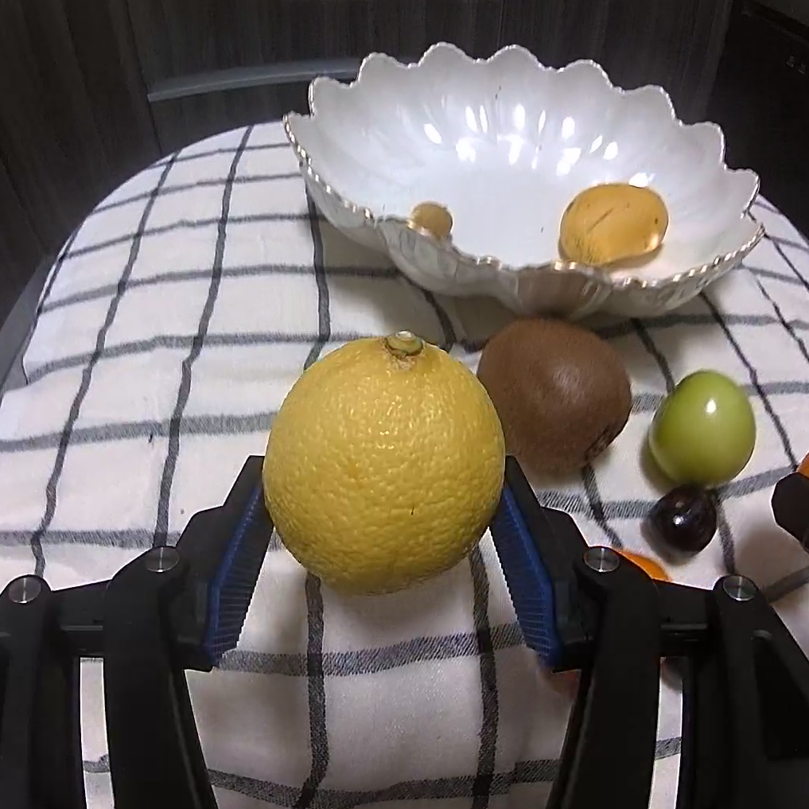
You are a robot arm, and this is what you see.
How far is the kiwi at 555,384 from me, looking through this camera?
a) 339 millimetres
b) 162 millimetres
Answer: b
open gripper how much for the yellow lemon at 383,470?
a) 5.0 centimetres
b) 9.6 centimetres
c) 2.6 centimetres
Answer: a
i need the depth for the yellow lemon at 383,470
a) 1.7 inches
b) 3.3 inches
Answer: b
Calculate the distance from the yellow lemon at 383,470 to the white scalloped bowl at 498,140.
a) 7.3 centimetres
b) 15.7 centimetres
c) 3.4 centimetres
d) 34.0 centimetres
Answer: d
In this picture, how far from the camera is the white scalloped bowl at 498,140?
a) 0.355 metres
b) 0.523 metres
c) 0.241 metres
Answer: a
